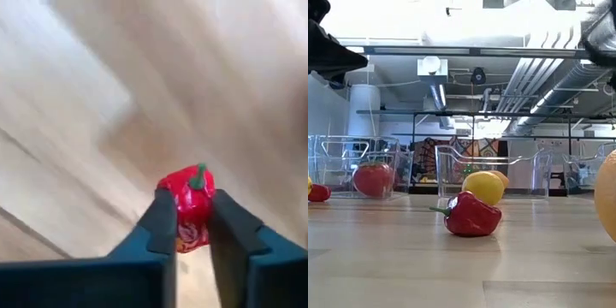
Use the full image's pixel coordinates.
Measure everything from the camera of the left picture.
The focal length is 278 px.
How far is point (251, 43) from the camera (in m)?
0.149
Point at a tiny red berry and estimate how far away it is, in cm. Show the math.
Location: (187, 192)
Endpoints: (180, 169), (203, 245)
Apparent size = sqrt((203 - 180)^2 + (245 - 169)^2) = 79 px
Physical size: about 2.9 cm
Depth = focal length * physical size / apparent size = 278 * 2.9 / 79 = 10.2 cm
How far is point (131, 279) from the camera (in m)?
0.035
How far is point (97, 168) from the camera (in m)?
0.151
